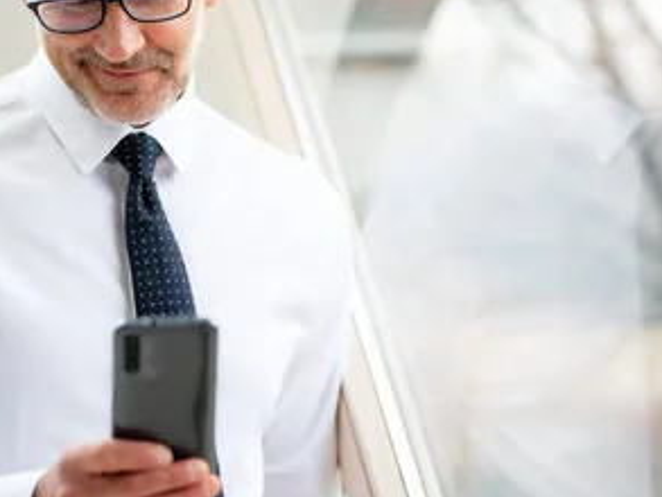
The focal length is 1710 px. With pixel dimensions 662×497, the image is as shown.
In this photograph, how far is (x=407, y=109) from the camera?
2367 mm

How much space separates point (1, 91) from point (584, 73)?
0.68 metres

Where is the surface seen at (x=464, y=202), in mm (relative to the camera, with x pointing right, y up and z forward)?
(175, 61, 2251)

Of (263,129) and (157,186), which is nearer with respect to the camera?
(157,186)

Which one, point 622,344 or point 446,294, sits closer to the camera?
point 622,344

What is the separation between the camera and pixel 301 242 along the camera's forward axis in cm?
207

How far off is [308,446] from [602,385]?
0.37 metres

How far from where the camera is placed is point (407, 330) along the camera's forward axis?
2385mm

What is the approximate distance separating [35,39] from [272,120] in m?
0.51

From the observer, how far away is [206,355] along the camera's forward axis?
1.48 meters

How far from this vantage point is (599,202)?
197cm

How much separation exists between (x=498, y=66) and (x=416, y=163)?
0.24 meters

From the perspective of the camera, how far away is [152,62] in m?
1.82

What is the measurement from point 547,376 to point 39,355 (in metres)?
0.63

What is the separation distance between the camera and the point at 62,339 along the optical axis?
6.08 ft

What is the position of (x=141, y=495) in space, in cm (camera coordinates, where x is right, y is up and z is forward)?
(-16, -21, 147)

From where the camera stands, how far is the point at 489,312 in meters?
2.21

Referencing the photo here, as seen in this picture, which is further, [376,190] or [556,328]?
[376,190]

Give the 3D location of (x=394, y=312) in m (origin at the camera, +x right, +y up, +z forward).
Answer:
(0.09, -0.09, 2.41)

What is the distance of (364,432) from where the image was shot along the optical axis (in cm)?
225

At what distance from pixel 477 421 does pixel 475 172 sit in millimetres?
323
